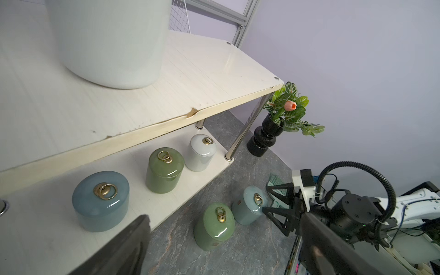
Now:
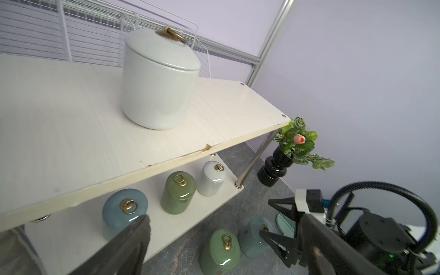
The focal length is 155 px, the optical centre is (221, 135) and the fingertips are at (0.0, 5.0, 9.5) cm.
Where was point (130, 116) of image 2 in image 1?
[75, 70]
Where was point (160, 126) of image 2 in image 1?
[124, 84]
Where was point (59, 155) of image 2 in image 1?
out of view
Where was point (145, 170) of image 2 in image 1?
[102, 143]
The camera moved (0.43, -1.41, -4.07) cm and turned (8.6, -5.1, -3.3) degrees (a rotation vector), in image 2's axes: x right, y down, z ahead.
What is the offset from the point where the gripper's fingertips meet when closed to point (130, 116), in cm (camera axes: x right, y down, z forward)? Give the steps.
Same point in image 1: (75, 70)
Lens distortion: small
Corrected for the turn = (75, 70) rotated by (-8.6, 5.1, 3.3) degrees = (108, 93)
Disparity in y = 93 − 116 = -23 px
Pixels from centre = 93 − 135 = -42 px
Depth = (focal length × move down − pixels from centre × move ahead) ÷ disparity = (155 × (-1.41) − (-42) × (-4.07)) ÷ (-23) = (-218.55 − 170.94) ÷ (-23) = -389.49 ÷ (-23) = 16.9 cm
Right of the camera ≈ -10.0 cm
Down from the camera ≈ -1.9 cm
From the fingertips = (right, down, depth) − fingertips = (-10.0, -1.9, 16.9) − (0.0, 5.0, 9.5) = (-10.0, -6.9, 7.4) cm
Is that point where the fingertips would close? no
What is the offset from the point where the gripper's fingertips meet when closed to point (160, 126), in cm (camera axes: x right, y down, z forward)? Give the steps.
Same point in image 1: (124, 84)
Lens distortion: small
Corrected for the turn = (124, 84) rotated by (-8.6, 5.1, 3.3) degrees = (148, 106)
Disparity in y = 106 − 126 = -20 px
Pixels from centre = 106 − 135 = -29 px
Depth = (focal length × move down − pixels from centre × move ahead) ÷ disparity = (155 × (-1.41) − (-29) × (-4.07)) ÷ (-20) = (-218.55 − 118.03) ÷ (-20) = -336.58 ÷ (-20) = 16.8 cm
Right of the camera = (x − centre x) × depth ÷ focal length = (160 − 221) × 16.8 ÷ 155 = -6.6 cm
Down from the camera = (y − centre y) × depth ÷ focal length = (126 − 135) × 16.8 ÷ 155 = -1.0 cm
From the fingertips = (right, down, depth) − fingertips = (-6.6, -1.0, 16.8) − (0.0, 5.0, 9.5) = (-6.6, -6.0, 7.3) cm
Is that point where the fingertips would close? no
